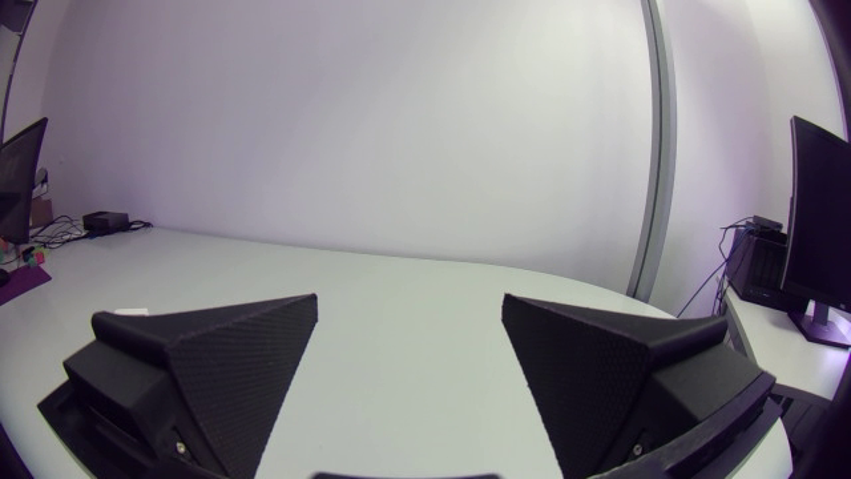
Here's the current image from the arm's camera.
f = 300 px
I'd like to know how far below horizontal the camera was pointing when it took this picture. around 15 degrees
